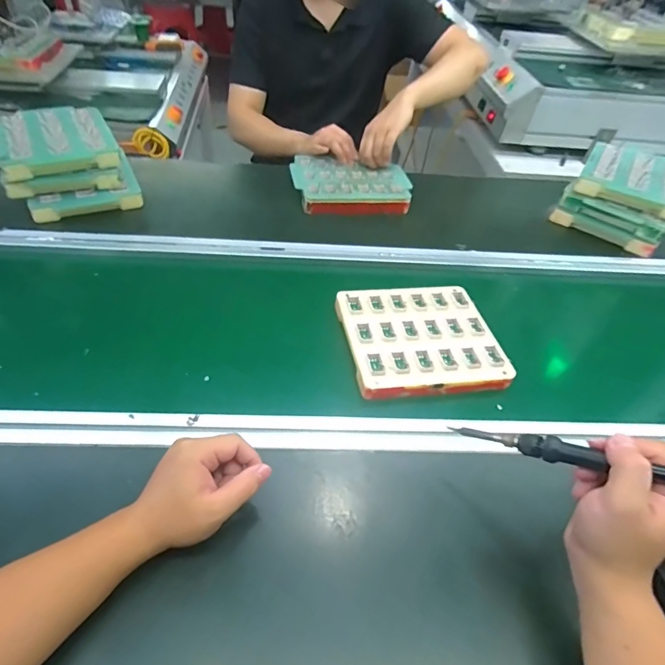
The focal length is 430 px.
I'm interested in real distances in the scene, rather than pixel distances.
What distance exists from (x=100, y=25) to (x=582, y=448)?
1.61m

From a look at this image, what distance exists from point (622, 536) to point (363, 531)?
235 millimetres

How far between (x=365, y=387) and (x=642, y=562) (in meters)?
0.29

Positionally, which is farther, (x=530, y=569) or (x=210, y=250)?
(x=210, y=250)

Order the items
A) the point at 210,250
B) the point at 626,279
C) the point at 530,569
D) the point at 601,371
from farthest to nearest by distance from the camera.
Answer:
the point at 601,371, the point at 626,279, the point at 210,250, the point at 530,569

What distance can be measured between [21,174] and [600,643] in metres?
0.87

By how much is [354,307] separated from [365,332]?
5.6 cm

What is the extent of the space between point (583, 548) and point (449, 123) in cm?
119.6

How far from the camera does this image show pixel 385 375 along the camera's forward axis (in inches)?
21.14

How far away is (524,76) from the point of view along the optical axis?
98.8 centimetres

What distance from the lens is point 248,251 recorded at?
0.70 m

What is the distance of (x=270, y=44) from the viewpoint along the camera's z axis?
1011 millimetres

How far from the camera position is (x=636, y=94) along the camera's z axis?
101.2cm

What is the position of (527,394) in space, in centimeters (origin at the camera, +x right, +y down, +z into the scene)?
(75.4, 24.9, 175.0)

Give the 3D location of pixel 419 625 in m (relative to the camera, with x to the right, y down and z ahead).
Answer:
(0.086, 0.298, 0.432)

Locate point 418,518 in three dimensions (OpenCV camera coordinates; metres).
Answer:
(0.091, 0.203, 0.468)

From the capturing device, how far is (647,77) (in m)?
1.09

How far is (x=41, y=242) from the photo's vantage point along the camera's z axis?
0.65 m

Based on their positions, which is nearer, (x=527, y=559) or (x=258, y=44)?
(x=527, y=559)

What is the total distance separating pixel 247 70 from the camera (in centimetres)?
103.8

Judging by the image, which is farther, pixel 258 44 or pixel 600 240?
pixel 258 44

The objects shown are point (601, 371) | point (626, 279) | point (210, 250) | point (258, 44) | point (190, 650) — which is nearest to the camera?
point (190, 650)

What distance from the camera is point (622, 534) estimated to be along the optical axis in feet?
1.08
